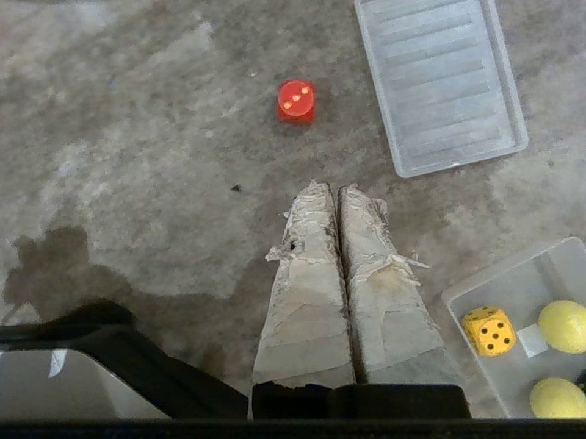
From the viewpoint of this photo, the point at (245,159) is 0.570 metres away.
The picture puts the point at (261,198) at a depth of 0.568 metres.
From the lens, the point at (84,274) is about 0.595 metres away.
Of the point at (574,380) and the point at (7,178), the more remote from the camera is the point at (7,178).
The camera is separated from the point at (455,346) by 0.544 metres.
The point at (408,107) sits 0.545 metres from the camera.
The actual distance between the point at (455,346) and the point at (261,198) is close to 0.346 metres.
